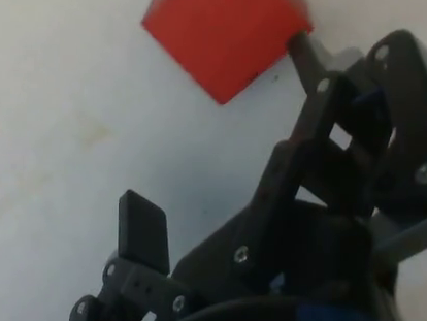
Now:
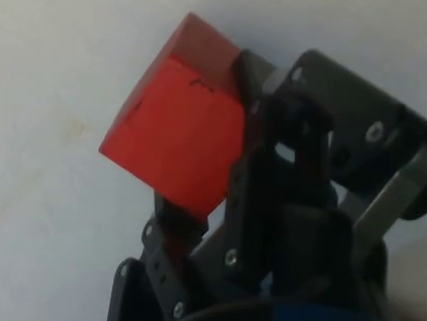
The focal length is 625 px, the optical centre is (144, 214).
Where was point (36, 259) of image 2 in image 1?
[23, 269]
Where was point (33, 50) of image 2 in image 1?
[63, 45]
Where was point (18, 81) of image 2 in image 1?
[39, 76]
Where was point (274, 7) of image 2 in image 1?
[334, 31]
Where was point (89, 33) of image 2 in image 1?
[129, 34]
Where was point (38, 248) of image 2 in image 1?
[28, 258]
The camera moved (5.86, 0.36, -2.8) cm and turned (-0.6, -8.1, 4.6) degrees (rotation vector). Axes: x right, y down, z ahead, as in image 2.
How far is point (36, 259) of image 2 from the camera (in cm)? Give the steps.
In image 1: (23, 269)
Lens distortion: small
With the camera's turn undone = (23, 269) rotated by (0.6, 8.1, -4.6) degrees = (117, 267)
Shift in x = 117 - 36 = 81 px
Pixels from centre = 117 - 144 = -27 px
Depth = (focal length * move right - pixels from centre * move ahead) / shift = (625 * 5.86 - (-27) * (-2.8)) / 81 = (3662.5 - 75.6) / 81 = 3586.9 / 81 = 44.3 cm
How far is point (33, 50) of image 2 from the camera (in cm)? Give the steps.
In image 1: (63, 45)
Lens distortion: small
With the camera's turn undone = (63, 45) rotated by (0.6, 8.1, -4.6) degrees = (138, 43)
Shift in x = 138 - 33 = 105 px
Pixels from centre = 138 - 144 = -6 px
Depth = (focal length * move right - pixels from centre * move ahead) / shift = (625 * 5.86 - (-6) * (-2.8)) / 105 = (3662.5 - 16.8) / 105 = 3645.7 / 105 = 34.7 cm
